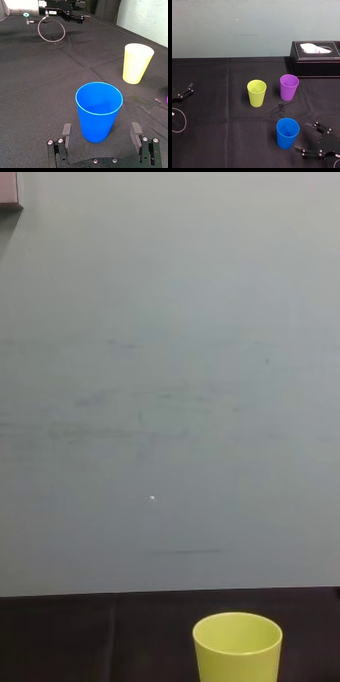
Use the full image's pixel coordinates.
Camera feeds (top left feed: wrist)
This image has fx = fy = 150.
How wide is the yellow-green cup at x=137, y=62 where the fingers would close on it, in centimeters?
5.4 centimeters

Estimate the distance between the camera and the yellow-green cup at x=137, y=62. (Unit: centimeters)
30.7 centimeters

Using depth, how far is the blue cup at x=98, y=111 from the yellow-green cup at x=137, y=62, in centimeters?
13.7 centimeters

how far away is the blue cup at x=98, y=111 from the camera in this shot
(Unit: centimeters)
25.1 centimeters

